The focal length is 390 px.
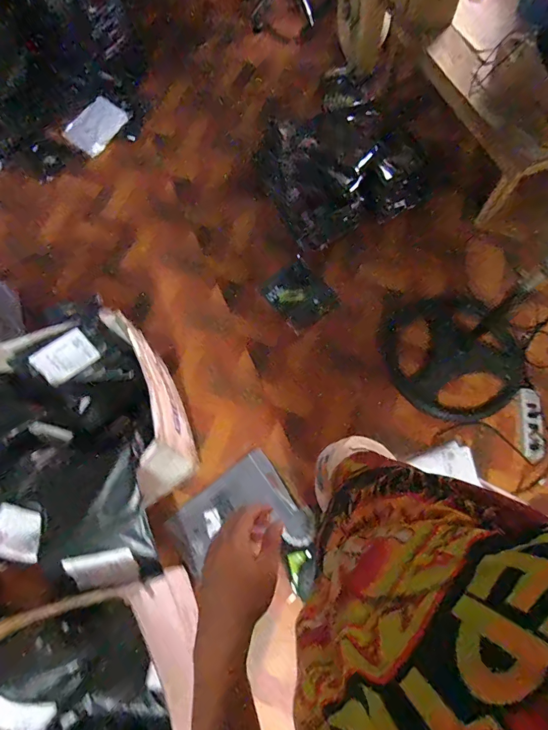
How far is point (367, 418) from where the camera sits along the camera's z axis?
4.650 ft

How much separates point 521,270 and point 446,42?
890 mm

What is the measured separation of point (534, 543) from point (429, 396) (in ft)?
4.043

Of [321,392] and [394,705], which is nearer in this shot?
[394,705]

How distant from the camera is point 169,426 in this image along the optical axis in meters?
1.097

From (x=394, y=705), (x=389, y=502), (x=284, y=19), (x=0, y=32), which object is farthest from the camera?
(x=284, y=19)

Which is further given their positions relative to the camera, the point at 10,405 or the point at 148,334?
the point at 148,334

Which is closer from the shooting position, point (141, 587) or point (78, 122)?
point (141, 587)

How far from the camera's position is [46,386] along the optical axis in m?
1.086

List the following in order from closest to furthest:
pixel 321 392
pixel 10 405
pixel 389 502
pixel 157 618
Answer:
pixel 389 502, pixel 157 618, pixel 10 405, pixel 321 392

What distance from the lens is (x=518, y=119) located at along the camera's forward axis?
4.461 feet

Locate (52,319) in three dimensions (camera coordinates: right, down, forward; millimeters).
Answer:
(-882, -182, 1569)

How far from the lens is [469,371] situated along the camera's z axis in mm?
1447

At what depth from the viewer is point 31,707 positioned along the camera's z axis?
35.81 inches

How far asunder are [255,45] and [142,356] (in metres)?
2.201

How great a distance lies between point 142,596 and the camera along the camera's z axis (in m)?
0.865

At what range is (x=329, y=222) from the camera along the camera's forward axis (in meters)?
1.619

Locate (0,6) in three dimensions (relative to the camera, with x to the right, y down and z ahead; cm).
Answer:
(-119.5, -157.0, 172.5)

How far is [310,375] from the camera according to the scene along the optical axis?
58.27 inches

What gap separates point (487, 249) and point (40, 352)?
1581mm

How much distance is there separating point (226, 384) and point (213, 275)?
445 millimetres

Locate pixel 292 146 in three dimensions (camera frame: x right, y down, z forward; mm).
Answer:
(80, -923, 1665)

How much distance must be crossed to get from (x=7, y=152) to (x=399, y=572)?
8.347 ft
